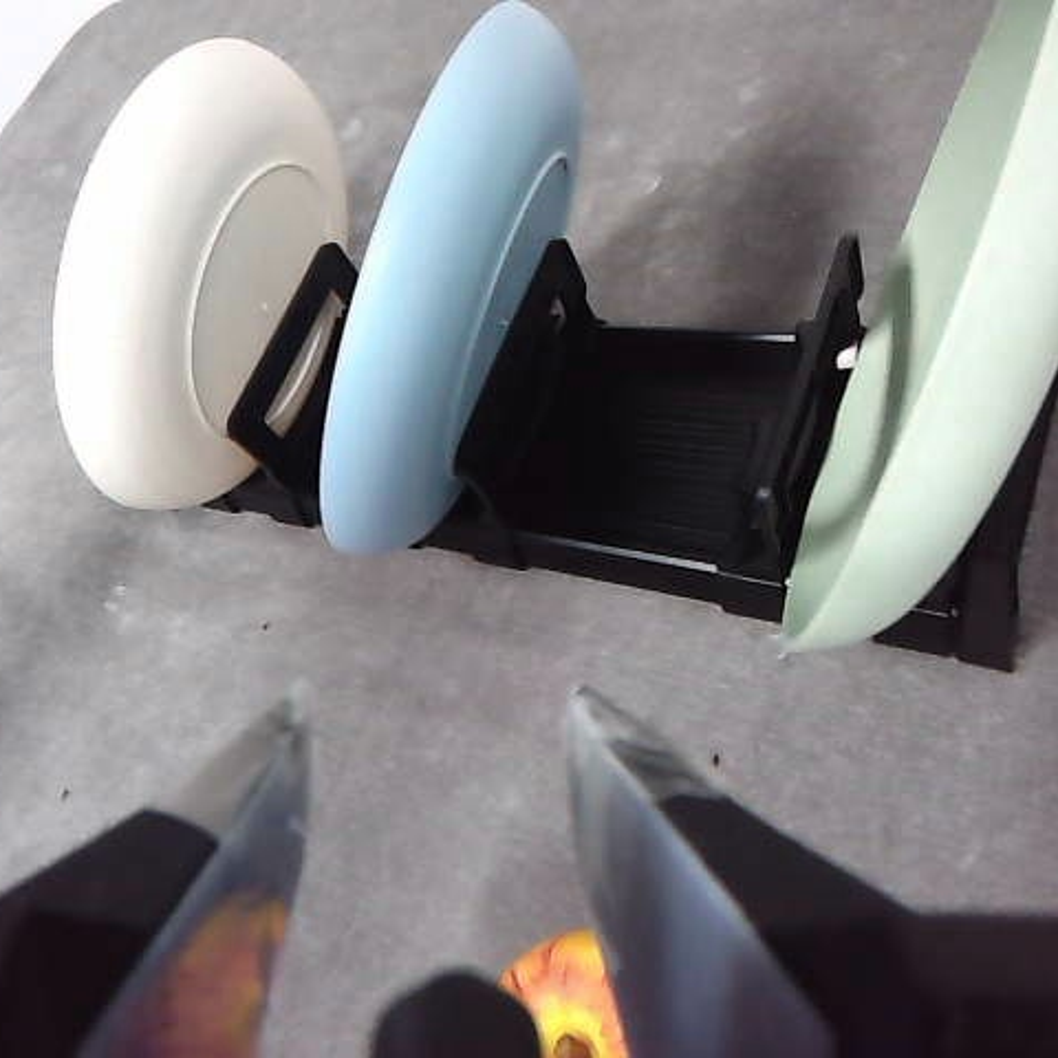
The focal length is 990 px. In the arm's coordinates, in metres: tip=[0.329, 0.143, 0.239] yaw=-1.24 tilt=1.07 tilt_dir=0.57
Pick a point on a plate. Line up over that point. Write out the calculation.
Plate: at (212, 197)
Where the gripper would land: (738, 1030)
Error right in the picture: about -0.117 m
Error up in the picture: about 0.257 m
Picture right, in the arm's axes = (cos(yaw), sin(yaw)) = (cos(-1.24), sin(-1.24)) = (0.325, -0.946)
Picture up, in the arm's axes = (-sin(yaw), cos(yaw)) = (0.946, 0.325)
Move = error right * picture right + error up * picture up = -0.117 * (0.325, -0.946) + 0.257 * (0.946, 0.325) = (0.205, 0.194) m
New position = tip + move = (0.329, 0.143) + (0.205, 0.194) = (0.534, 0.337) m
Distance to move = sqrt(0.205^2 + 0.194^2) = 0.282 m
Lined up to begin with (within 0.02 m)? 0.282 >= 0.02, so no
